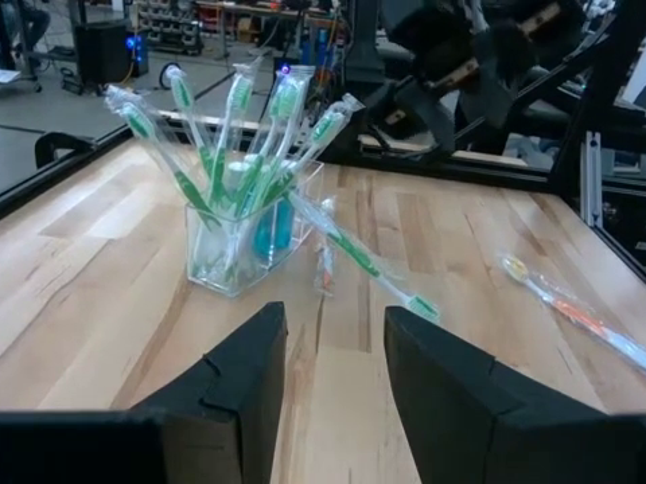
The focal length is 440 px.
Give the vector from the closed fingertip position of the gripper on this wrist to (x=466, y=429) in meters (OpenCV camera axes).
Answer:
(0.018, 0.008, -0.043)

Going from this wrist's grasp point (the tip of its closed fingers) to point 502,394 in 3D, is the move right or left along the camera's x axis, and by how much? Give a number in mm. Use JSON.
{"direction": "right", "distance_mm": 23}

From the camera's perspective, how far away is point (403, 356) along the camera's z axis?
0.302 ft

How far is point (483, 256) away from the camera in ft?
1.412

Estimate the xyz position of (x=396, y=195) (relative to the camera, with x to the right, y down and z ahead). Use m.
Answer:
(0.086, -0.055, 0.523)

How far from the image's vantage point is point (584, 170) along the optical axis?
0.634m

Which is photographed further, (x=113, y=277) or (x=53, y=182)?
(x=53, y=182)

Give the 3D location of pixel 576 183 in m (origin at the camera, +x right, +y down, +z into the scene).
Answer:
(0.364, -0.084, 0.649)

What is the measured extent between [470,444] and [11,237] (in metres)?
0.404

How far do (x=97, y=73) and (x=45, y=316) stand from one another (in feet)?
11.408

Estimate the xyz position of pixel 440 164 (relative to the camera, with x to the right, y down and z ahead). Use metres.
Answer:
(0.167, -0.111, 0.637)

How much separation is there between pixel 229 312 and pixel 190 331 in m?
0.031

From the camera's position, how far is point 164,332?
0.288m

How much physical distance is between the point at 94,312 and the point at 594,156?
2.180 ft

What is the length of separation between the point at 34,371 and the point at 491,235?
0.425 meters

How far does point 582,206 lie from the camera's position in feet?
1.984

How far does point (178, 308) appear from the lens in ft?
1.010

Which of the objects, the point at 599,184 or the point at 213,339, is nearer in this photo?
the point at 213,339

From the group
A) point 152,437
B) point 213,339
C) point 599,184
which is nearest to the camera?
point 152,437

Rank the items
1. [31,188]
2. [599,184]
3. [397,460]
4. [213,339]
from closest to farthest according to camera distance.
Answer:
[397,460] → [213,339] → [31,188] → [599,184]

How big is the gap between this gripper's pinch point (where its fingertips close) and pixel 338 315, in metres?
0.213

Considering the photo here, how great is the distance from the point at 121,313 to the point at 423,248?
0.910 feet

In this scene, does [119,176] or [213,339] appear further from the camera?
[119,176]

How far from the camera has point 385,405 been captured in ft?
0.864

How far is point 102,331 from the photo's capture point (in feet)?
0.928

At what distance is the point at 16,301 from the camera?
0.294m

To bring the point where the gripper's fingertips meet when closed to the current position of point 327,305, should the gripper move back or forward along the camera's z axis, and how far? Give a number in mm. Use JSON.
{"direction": "forward", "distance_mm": 217}
